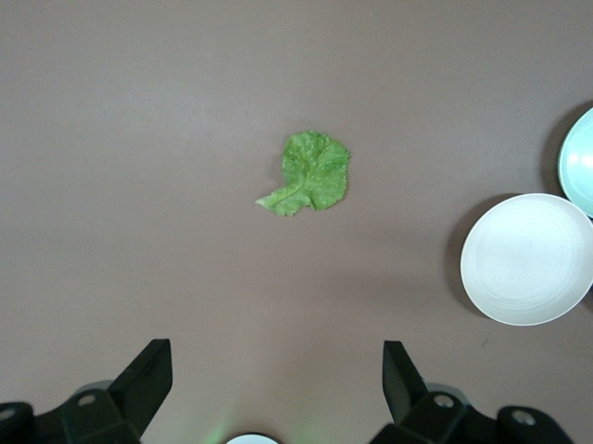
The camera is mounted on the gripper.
1. Guess how far point [42, 322] is from the lens.
A. 258 mm
B. 413 mm
C. 660 mm
D. 162 mm
C.
2. How far from the camera would you say point [276, 382] is?
A. 666 mm
B. 1584 mm
C. 432 mm
D. 1027 mm
A.
3. How far do you reckon point [64, 86] is from point [42, 322]?
A. 295 mm
B. 426 mm
B.
